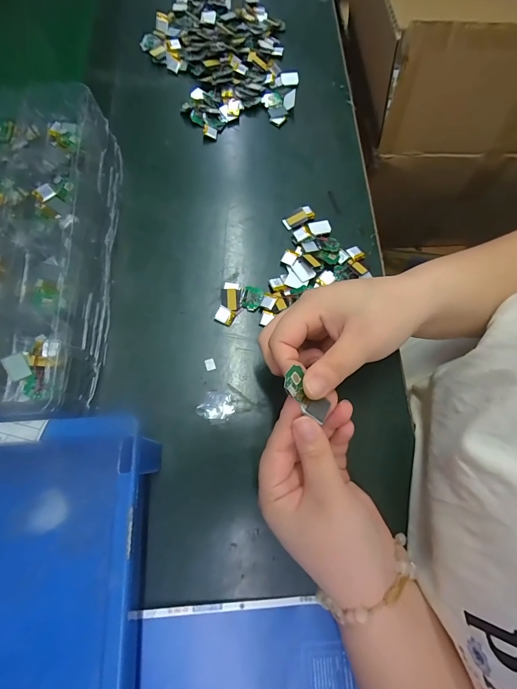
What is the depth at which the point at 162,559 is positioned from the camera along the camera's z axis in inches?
10.12

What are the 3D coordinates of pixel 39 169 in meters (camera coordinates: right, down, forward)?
(-0.199, -0.159, 0.306)

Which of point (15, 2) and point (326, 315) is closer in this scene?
point (326, 315)

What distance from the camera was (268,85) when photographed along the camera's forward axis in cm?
43.2

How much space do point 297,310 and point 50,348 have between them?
18.8 centimetres

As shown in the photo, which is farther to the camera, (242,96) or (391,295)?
(242,96)

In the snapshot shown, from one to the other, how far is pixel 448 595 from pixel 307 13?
0.705 metres

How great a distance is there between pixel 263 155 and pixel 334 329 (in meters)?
0.268

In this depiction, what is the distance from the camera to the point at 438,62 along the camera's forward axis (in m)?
0.378

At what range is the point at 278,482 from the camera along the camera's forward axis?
0.722 feet

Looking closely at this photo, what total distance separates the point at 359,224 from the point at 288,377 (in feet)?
0.791

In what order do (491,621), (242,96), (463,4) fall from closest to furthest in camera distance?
1. (491,621)
2. (242,96)
3. (463,4)

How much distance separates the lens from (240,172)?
0.377 m

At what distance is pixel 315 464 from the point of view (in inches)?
8.06

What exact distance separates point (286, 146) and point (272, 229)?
12.1cm

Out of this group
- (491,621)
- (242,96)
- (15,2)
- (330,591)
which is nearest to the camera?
(491,621)

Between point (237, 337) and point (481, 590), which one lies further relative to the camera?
point (237, 337)

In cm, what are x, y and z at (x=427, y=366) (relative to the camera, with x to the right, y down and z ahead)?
(18.3, 2.4, 36.3)

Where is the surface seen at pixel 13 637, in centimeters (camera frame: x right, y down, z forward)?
(-16.3, 19.6, 22.4)

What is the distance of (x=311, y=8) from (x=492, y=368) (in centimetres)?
59.9

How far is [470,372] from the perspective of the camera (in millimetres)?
241

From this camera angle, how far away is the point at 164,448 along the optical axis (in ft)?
0.929

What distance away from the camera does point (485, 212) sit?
0.592m
